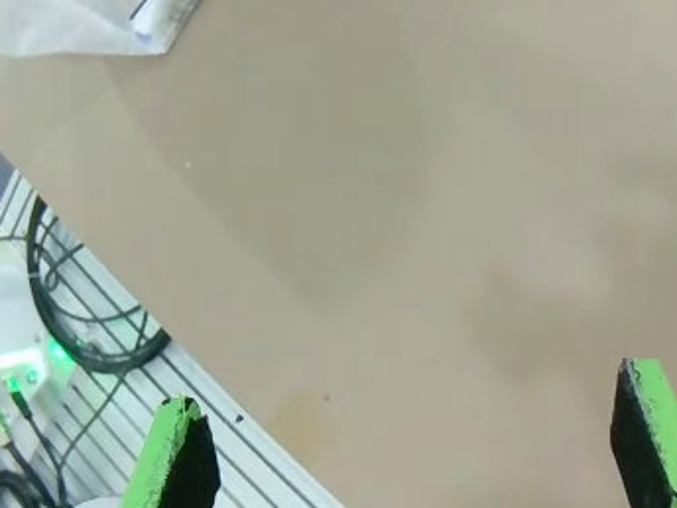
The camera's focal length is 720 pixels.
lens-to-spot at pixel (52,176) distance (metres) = 0.56
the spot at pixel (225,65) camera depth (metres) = 0.47
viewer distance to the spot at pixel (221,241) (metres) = 0.47
